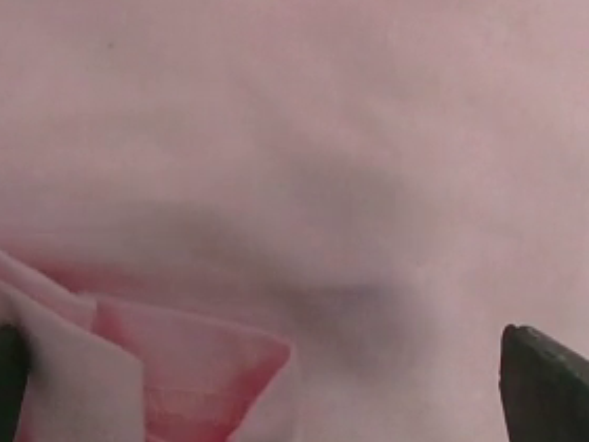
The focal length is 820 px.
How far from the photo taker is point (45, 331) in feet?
0.479

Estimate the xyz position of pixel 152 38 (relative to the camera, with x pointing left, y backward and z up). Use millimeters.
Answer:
(27, -154, 34)

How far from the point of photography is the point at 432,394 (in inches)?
7.42

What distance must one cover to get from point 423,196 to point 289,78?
3.9cm

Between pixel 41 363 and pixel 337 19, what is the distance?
8.6cm

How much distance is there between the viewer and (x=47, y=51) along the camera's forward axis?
15.0 cm

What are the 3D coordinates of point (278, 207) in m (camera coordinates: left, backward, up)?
(0.003, -0.168, 0.003)

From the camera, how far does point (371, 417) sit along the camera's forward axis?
0.608 ft

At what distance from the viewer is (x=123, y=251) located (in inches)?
6.36

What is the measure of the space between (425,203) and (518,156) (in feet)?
0.078

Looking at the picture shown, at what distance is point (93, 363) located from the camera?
14.9 cm

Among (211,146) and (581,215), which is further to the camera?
(581,215)

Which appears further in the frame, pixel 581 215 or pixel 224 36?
pixel 581 215

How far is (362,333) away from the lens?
0.180 meters

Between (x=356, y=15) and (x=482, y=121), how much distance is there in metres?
0.037

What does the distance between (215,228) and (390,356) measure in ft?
0.165

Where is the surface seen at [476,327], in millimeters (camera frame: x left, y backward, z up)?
(-42, -188, -24)

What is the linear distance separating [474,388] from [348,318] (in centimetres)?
3.7

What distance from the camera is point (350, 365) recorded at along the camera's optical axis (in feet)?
0.593

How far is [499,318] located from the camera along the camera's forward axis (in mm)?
189

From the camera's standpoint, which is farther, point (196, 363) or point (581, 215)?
point (581, 215)
